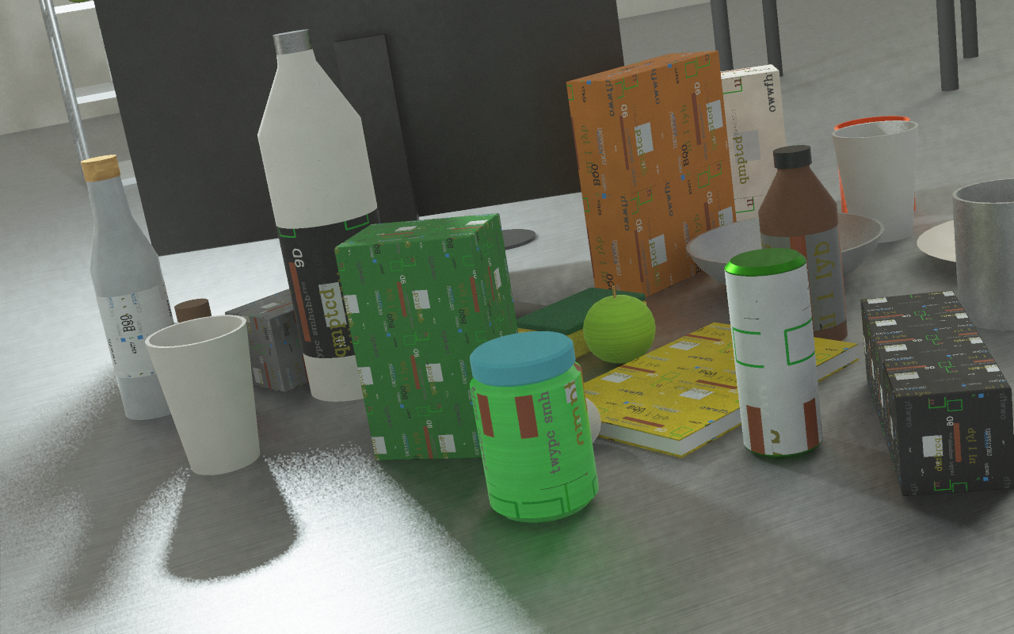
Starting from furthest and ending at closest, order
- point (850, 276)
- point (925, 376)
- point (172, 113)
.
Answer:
point (172, 113)
point (850, 276)
point (925, 376)

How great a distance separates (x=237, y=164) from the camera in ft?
4.745

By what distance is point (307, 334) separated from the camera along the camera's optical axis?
1116mm

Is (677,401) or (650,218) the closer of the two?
(677,401)

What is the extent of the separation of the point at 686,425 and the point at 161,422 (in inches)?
19.21

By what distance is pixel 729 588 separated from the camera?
28.15 inches

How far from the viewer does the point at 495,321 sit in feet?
3.074

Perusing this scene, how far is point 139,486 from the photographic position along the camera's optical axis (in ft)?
3.289

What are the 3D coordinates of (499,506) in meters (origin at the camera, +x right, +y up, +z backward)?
(-0.005, -0.122, -0.837)

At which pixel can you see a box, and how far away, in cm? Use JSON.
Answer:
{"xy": [937, 395], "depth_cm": 76.5}

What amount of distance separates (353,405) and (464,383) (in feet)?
0.661

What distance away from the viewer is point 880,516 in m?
0.768

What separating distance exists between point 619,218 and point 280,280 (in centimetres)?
51.4

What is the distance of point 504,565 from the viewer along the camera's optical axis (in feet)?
2.567

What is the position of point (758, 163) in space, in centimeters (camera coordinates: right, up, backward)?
(28.7, 17.5, -148.3)

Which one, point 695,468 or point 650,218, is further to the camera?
point 650,218

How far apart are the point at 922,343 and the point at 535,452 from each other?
26.6cm

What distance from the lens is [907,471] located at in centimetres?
78.2
